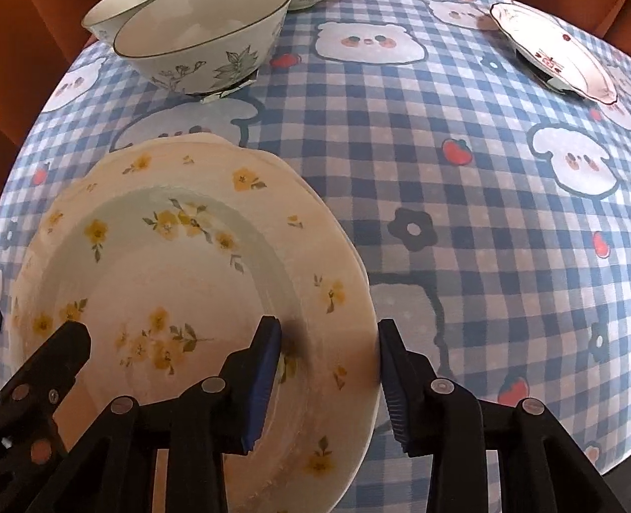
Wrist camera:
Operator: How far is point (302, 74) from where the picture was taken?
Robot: 21.2 cm
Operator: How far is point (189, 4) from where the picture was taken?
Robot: 17.0 cm
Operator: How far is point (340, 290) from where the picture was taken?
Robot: 11.2 cm
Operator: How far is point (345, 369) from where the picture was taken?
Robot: 10.2 cm
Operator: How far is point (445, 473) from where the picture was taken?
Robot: 4.8 cm
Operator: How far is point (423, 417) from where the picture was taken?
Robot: 7.0 cm
